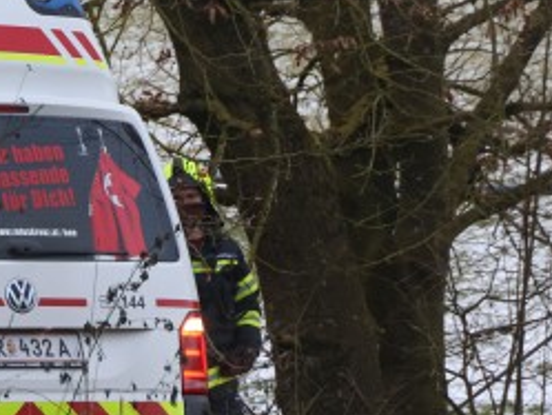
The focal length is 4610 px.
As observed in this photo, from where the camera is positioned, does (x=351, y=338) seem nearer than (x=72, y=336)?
No

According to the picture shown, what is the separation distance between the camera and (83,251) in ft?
59.1

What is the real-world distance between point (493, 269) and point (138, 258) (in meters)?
9.09

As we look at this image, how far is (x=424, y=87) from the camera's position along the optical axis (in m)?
26.5

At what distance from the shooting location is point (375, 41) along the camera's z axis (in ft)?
83.9

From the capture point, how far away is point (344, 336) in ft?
90.1

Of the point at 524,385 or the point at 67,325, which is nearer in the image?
the point at 67,325

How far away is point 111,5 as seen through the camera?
25112mm

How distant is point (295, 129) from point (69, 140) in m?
8.45

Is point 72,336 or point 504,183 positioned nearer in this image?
point 72,336

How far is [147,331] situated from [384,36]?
8579 millimetres

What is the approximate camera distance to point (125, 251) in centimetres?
1826

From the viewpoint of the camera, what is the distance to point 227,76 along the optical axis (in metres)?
26.1

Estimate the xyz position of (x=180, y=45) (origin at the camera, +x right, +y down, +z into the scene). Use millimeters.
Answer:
(-538, -914, 26059)

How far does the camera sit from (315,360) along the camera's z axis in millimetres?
27372

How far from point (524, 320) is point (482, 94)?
1.40 metres

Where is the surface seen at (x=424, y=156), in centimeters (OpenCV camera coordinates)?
(87, -30, 2722)

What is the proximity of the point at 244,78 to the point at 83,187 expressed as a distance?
26.7ft

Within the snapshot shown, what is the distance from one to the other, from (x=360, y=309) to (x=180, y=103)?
2100 mm

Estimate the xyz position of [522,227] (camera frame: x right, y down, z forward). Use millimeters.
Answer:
(1402, 114, 26344)

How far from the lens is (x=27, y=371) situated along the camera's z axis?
17565 mm
